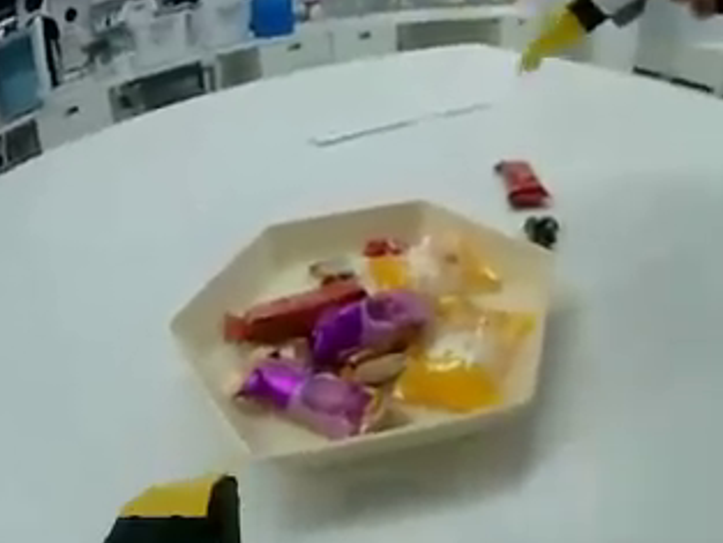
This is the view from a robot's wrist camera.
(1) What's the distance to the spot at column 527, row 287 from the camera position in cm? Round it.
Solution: 28
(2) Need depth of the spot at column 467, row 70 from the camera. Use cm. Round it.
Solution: 96
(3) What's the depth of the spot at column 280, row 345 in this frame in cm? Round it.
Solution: 28
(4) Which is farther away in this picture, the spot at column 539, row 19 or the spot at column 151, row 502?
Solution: spot at column 539, row 19
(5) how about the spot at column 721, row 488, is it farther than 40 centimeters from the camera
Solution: No.
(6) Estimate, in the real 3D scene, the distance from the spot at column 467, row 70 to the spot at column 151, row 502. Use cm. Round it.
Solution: 103
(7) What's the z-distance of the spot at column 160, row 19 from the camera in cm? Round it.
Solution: 204
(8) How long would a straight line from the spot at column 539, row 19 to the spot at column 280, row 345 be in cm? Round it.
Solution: 333
